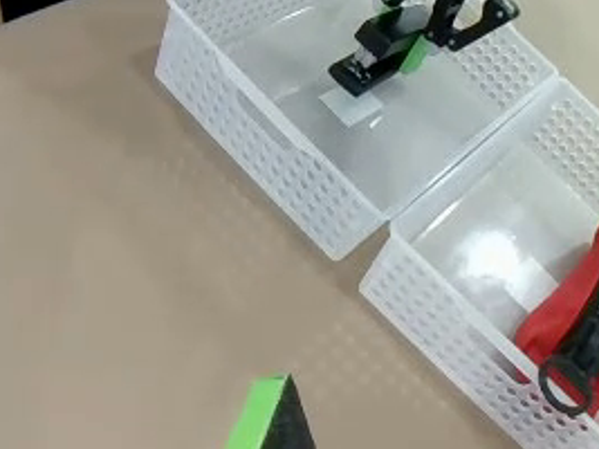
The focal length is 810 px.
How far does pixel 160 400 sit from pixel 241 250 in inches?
4.82

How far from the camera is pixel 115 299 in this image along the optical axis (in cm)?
48.1

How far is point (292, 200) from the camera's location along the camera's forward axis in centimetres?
55.3

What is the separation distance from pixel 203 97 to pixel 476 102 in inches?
11.07

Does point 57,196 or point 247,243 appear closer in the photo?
point 57,196

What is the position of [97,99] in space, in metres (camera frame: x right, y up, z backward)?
(-0.143, 0.084, -0.555)

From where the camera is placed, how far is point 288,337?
1.684ft

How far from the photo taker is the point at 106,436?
432 millimetres

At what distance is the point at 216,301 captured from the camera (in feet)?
1.663

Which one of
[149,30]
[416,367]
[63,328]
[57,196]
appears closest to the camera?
[63,328]

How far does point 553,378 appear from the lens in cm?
47.4

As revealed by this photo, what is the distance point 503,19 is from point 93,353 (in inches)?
15.32

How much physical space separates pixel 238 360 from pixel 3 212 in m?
0.169

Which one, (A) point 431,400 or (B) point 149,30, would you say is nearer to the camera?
(A) point 431,400

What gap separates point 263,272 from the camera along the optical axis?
1.753ft

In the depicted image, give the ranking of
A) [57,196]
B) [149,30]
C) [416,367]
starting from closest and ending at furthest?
[57,196] < [416,367] < [149,30]

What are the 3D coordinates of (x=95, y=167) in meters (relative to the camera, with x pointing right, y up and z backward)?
(-0.135, 0.035, -0.524)

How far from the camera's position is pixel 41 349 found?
1.460ft

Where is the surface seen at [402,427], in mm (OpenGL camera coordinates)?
(63, -130, -506)

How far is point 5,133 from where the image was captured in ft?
1.672

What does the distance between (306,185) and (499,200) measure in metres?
0.206

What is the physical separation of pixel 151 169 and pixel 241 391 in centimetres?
16.2

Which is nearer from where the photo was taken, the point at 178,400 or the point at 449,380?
the point at 178,400
